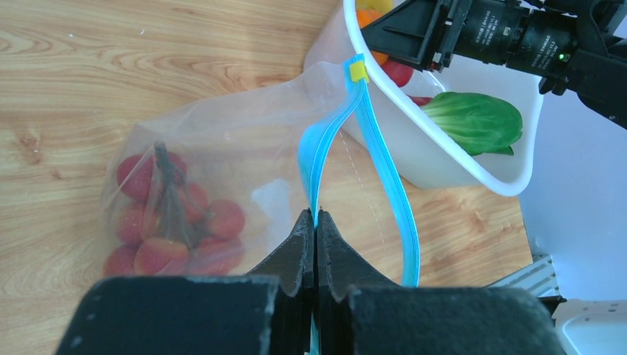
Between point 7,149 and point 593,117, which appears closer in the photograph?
point 7,149

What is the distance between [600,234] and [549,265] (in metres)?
0.12

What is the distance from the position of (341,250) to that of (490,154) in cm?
45.2

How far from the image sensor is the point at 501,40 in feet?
0.96

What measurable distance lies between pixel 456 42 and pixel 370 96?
0.314 ft

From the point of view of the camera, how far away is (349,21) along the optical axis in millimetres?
302

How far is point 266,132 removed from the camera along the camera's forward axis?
40.0 cm

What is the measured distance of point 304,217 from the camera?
0.13 metres

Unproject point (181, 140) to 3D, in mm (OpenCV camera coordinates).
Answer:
(-150, -44, 346)

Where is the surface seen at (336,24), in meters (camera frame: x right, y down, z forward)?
(0.017, -0.163, 0.332)

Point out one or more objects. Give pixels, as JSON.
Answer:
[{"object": "teal zipper", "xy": [325, 144]}]

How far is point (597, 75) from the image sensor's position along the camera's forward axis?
0.26 meters

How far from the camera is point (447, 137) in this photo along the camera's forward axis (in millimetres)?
346

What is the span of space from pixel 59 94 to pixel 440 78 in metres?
0.55

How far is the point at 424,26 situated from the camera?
12.10 inches

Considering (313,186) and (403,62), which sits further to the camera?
(403,62)

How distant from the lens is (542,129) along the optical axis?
0.68 metres

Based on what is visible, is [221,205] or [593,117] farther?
[593,117]
